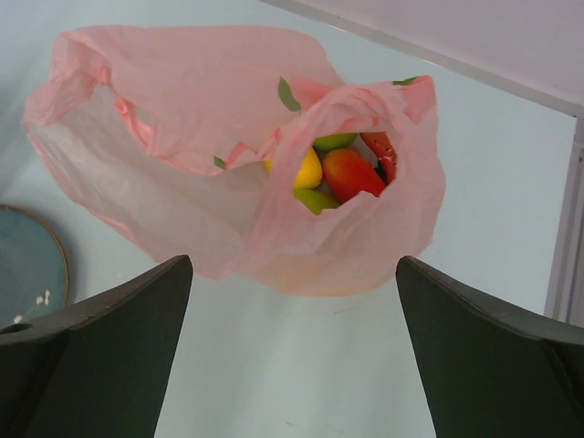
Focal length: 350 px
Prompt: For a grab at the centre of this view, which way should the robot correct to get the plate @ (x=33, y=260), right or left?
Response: Left

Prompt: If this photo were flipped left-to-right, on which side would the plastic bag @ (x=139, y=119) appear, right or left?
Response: Right

